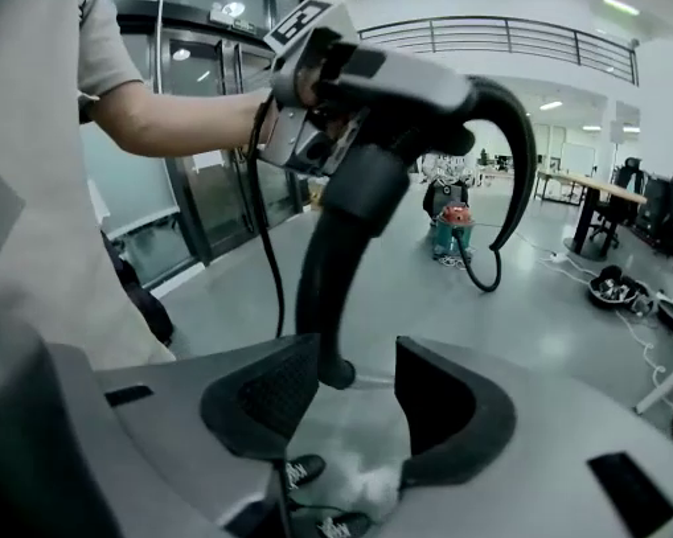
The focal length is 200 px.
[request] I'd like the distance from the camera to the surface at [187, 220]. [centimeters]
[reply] Maybe 170.1 cm.
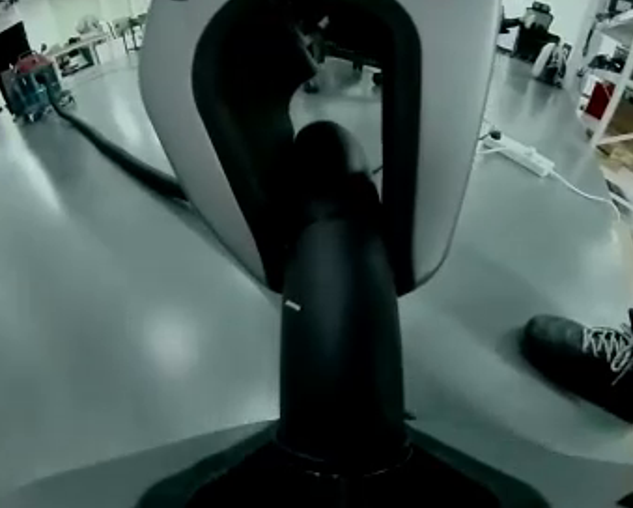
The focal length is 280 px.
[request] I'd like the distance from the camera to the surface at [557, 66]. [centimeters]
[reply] Maybe 204.2 cm.
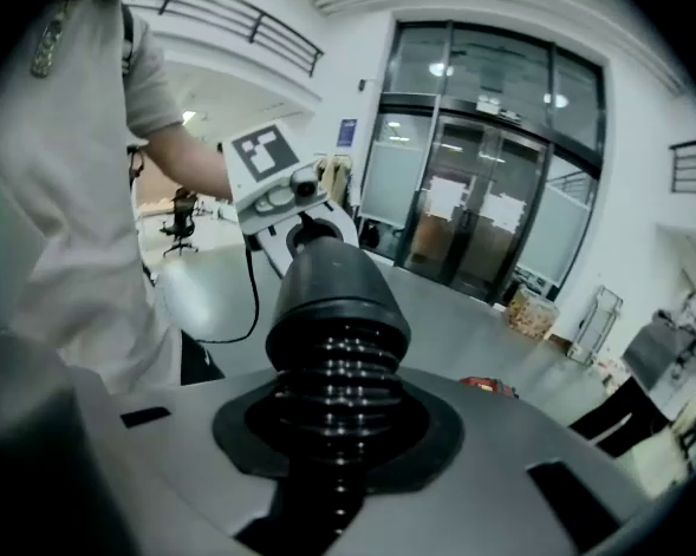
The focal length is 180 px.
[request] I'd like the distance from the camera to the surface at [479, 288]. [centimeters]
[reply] Maybe 246.8 cm.
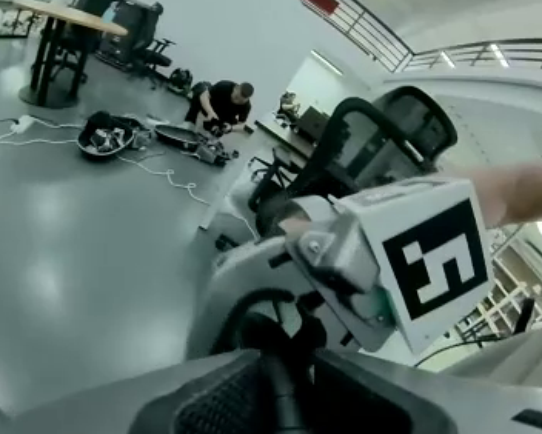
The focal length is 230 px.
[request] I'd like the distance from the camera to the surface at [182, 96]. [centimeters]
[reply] Maybe 371.7 cm.
